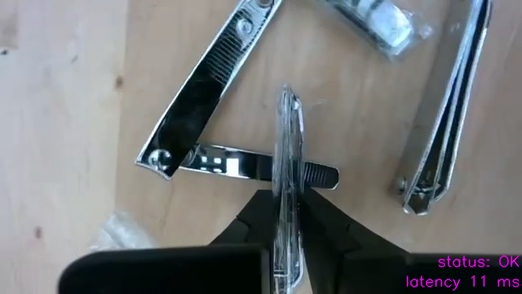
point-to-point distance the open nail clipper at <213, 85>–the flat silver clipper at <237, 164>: 0.031 metres
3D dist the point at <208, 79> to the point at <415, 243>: 0.103 metres
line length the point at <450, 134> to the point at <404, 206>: 0.029 metres
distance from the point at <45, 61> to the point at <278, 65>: 0.095 metres
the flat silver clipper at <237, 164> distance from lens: 0.103 metres
